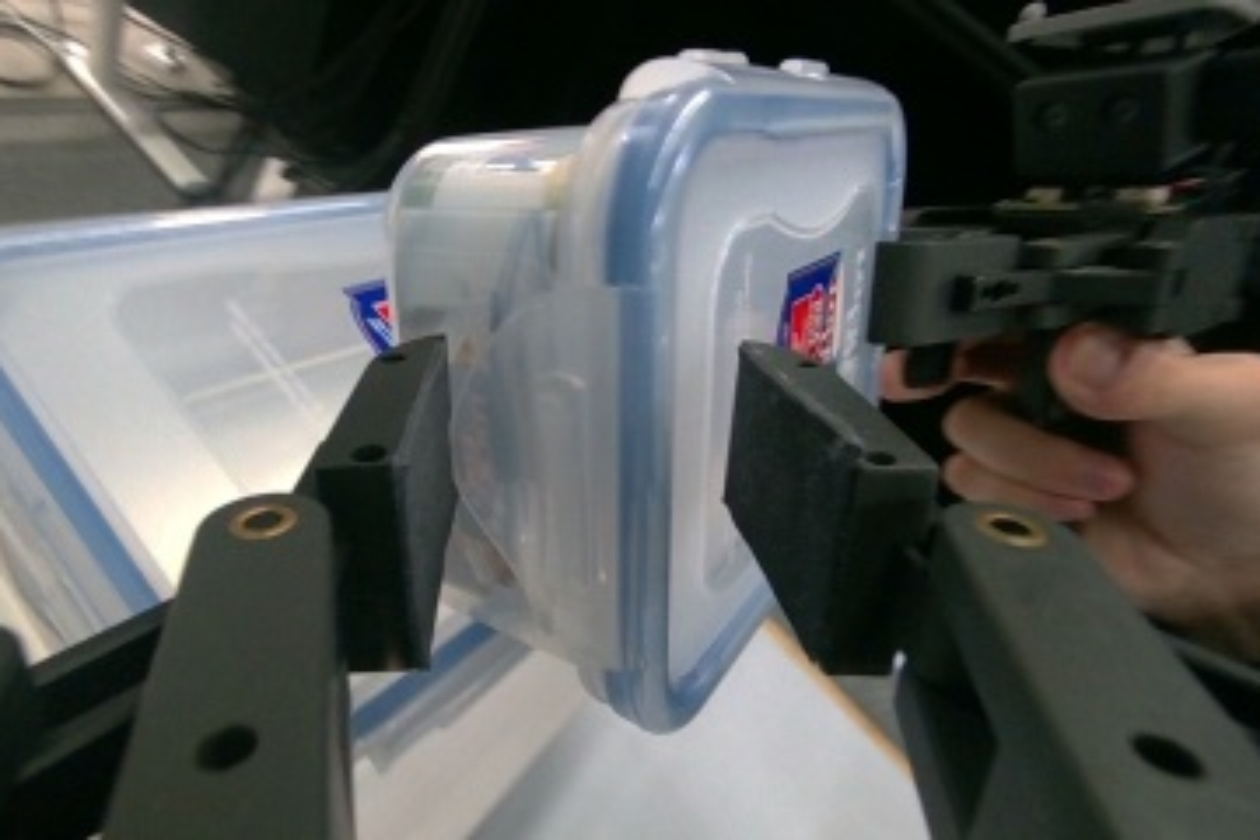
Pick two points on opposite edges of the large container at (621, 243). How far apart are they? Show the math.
Real span ≈ 10.2 cm
Edge pixels: (580, 670), (665, 60)
Apparent span = √((665 - 580)² + (670 - 60)²) = 616 px
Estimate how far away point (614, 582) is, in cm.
12.2
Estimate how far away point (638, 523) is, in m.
0.113
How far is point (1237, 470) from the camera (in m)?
0.201
